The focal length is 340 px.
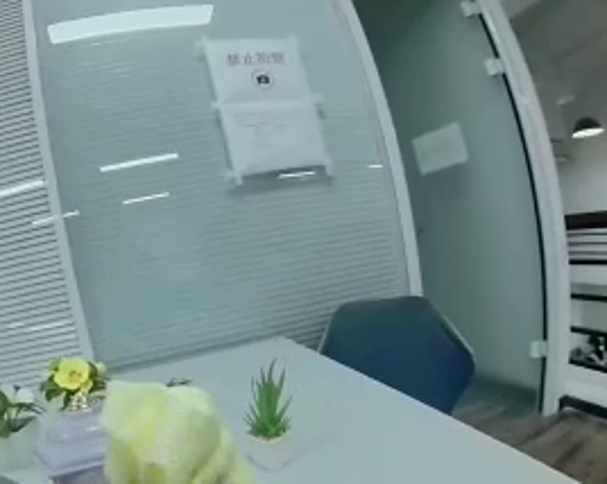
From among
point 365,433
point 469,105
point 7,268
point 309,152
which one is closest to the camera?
point 365,433

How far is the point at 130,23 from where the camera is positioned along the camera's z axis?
0.983 m

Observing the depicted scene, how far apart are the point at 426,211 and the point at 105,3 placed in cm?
191.6

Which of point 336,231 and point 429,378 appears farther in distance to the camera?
point 336,231

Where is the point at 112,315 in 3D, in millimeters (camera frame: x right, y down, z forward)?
(-540, 201, 857)

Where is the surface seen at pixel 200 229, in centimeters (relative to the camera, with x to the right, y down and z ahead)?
(-29.9, -4.4, 99.7)

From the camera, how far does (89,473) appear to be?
12.6cm

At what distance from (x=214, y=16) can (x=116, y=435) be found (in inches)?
52.80

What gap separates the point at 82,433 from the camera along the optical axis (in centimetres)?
14.0

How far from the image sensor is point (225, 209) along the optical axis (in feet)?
3.398

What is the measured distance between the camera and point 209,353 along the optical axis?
94.0 cm

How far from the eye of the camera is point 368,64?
4.272ft

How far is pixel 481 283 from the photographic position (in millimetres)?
1917

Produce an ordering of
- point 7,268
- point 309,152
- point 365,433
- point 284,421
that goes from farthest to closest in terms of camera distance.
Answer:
1. point 309,152
2. point 7,268
3. point 365,433
4. point 284,421

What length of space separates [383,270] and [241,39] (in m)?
0.913

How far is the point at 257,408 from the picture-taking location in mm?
369

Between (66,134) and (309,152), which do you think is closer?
(66,134)

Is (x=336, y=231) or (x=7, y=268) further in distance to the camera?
(x=336, y=231)

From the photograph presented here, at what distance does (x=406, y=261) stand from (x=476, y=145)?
1.030m

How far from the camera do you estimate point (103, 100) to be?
0.919 metres

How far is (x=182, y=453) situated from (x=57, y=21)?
4.458ft

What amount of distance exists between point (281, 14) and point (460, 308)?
168.9 cm

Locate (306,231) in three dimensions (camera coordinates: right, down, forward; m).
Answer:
(0.012, -0.033, 1.138)
